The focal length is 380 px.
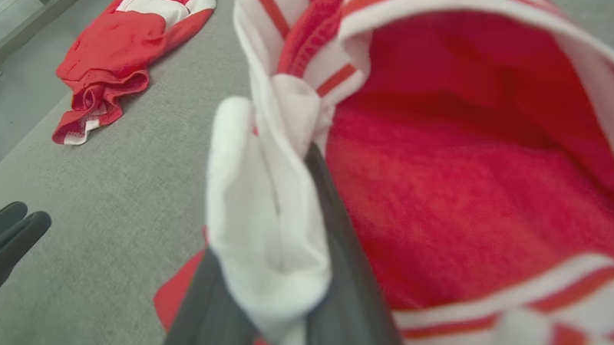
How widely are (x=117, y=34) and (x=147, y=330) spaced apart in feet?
0.99

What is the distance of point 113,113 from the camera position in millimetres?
314

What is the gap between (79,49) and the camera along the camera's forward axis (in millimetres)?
385

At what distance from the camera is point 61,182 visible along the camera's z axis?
28.7 centimetres

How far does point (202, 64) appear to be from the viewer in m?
0.30

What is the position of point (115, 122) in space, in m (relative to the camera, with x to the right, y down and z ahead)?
(-0.164, -0.043, 0.308)

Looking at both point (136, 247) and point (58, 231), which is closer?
point (136, 247)

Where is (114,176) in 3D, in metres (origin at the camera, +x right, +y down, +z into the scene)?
(-0.135, 0.003, 0.256)

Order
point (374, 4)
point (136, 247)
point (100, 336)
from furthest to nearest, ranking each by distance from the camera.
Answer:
point (136, 247)
point (100, 336)
point (374, 4)

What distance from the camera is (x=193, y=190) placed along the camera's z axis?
0.694ft

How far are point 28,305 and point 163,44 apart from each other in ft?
0.76

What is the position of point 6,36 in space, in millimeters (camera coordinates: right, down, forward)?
(-1863, -833, 2099)

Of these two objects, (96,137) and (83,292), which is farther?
(96,137)

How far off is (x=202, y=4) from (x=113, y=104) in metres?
0.15

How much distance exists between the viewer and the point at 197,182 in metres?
0.21

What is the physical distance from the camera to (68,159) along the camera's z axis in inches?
11.95

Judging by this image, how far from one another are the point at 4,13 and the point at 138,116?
8.633 feet

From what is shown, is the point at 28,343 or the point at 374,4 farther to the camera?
the point at 28,343

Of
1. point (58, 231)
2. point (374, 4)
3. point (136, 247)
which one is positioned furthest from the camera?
point (58, 231)

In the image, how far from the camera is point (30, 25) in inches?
84.50

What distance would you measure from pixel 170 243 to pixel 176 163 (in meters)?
0.06

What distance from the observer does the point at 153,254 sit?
19.7 cm

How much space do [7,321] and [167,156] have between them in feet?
0.45
